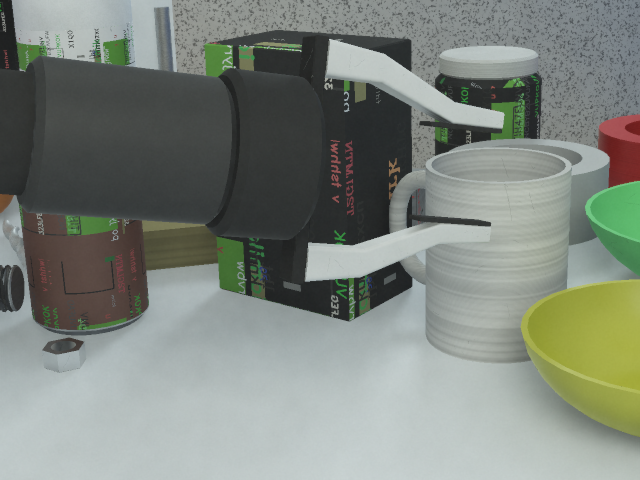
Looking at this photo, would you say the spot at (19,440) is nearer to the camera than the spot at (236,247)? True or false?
true

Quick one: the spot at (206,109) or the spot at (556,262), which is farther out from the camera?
the spot at (556,262)

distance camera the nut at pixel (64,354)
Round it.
56 centimeters

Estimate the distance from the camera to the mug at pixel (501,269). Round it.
54 centimeters

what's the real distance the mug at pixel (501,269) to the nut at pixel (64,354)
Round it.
22 centimeters

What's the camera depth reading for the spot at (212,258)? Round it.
71 centimeters

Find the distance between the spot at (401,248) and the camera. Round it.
48 centimeters

